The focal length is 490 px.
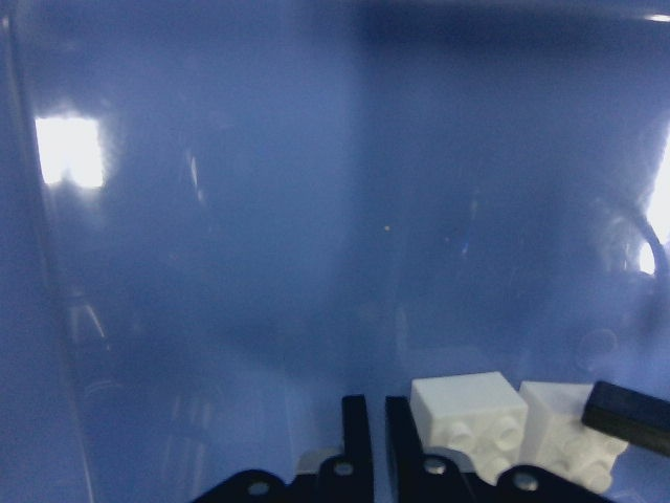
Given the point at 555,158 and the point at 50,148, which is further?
the point at 555,158

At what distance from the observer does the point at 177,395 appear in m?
0.149

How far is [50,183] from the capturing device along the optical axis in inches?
4.85

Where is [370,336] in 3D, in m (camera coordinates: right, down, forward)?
(0.010, 0.027, 0.155)

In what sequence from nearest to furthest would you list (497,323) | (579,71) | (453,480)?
(453,480) → (579,71) → (497,323)

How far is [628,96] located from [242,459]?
0.547 ft

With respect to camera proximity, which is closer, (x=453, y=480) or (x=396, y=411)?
(x=453, y=480)

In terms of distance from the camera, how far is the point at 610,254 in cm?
16.2

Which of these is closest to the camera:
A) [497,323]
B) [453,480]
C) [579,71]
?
[453,480]

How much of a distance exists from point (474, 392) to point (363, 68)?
0.104 meters

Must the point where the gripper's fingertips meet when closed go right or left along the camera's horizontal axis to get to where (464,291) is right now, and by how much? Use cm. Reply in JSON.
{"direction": "right", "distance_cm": 2.8}

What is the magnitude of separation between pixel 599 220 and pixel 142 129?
0.140 meters

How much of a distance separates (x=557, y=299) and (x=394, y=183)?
7.2 cm

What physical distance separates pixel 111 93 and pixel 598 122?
13.7cm

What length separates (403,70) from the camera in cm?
13.1

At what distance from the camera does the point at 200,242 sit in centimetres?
13.5

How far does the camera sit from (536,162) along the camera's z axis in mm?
147

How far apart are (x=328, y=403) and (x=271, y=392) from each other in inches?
0.77

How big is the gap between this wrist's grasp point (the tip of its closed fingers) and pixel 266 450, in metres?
0.037

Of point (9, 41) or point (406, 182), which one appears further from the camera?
point (406, 182)

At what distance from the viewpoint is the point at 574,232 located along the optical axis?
157mm

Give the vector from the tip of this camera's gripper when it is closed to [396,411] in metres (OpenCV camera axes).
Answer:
(0.005, -0.010, -0.014)

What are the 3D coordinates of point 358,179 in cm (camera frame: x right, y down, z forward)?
(0.6, -2.1, 13.8)

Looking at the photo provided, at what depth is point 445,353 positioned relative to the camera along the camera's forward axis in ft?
0.535

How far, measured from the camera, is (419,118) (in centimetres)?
13.6

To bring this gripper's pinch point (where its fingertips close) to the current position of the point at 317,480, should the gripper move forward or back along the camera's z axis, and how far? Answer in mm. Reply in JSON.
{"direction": "back", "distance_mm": 50}

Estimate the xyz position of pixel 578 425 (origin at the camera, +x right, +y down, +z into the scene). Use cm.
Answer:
(7.8, 5.6, 15.8)
